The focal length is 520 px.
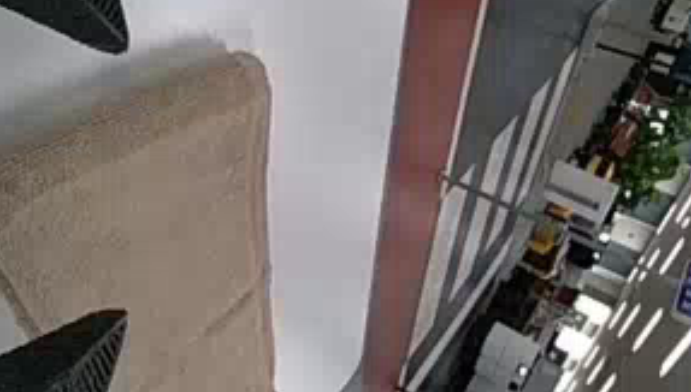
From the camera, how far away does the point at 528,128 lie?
17.708 feet

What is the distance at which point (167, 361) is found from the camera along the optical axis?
0.362 meters

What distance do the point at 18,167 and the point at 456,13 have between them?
2.807 meters

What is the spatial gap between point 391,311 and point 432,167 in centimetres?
124.0

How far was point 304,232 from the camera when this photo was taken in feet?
1.670

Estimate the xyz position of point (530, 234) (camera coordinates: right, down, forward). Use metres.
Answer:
(2.936, 0.608, 8.376)

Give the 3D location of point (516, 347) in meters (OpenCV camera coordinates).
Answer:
(2.559, 2.277, 7.950)

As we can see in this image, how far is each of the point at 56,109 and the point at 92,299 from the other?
4.03 inches

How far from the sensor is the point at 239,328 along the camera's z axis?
0.436 meters

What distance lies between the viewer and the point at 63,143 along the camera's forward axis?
23.1 centimetres

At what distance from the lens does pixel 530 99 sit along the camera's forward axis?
16.571ft

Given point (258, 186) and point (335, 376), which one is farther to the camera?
point (335, 376)

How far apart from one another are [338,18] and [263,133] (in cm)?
12.9

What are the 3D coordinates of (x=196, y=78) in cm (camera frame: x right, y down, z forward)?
(-8.3, -6.5, 28.5)

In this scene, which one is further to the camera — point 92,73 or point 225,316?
point 225,316

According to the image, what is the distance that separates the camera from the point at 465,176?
13.929ft

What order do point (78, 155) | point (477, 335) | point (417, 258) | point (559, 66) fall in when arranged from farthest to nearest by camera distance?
point (477, 335), point (559, 66), point (417, 258), point (78, 155)

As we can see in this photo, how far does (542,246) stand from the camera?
8325mm

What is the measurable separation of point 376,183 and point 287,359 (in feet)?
0.749

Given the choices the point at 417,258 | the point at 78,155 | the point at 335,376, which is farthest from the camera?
the point at 417,258

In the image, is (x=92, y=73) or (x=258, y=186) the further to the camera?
(x=258, y=186)

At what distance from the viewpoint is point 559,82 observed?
584.0 centimetres

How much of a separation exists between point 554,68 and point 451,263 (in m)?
2.293
